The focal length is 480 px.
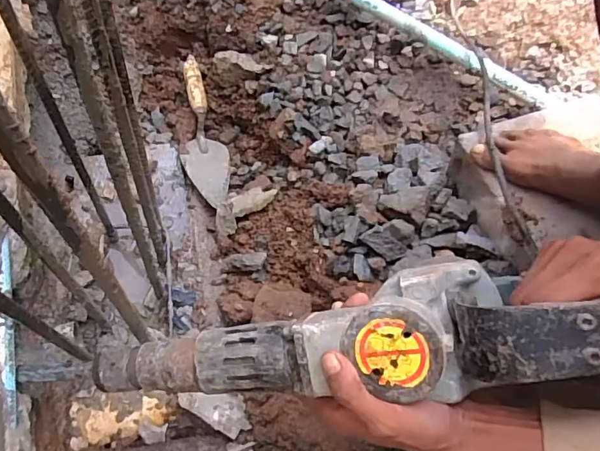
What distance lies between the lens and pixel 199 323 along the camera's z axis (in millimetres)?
752

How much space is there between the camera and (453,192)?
2.405 feet

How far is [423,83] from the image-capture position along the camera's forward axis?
2.867ft

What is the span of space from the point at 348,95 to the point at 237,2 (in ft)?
0.874

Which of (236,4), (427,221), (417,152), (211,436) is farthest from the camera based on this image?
(236,4)

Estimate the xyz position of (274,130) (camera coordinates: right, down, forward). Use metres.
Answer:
(-0.045, -0.162, 0.819)

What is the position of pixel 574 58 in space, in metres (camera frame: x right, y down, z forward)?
(0.458, -0.282, 0.871)

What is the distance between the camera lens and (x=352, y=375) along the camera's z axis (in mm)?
342

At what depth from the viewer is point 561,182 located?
0.614 metres

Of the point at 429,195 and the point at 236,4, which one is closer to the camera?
the point at 429,195

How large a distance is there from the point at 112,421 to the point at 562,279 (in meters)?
0.515

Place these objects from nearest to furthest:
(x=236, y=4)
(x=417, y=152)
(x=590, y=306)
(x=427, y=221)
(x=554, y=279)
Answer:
1. (x=590, y=306)
2. (x=554, y=279)
3. (x=427, y=221)
4. (x=417, y=152)
5. (x=236, y=4)

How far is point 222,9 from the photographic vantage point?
0.877 metres

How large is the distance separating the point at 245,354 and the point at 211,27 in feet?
2.334

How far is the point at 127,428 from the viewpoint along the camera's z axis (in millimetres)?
587

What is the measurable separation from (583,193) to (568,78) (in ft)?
1.139

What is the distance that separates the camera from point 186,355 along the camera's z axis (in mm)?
399

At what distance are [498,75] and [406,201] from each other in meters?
0.284

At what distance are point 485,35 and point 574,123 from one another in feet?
0.872

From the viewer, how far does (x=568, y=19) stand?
2.902 ft

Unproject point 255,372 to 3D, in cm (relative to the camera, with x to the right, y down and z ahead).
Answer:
(-3.5, 11.3, 37.4)

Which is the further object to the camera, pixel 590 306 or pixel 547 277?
pixel 547 277

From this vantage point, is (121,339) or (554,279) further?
(121,339)
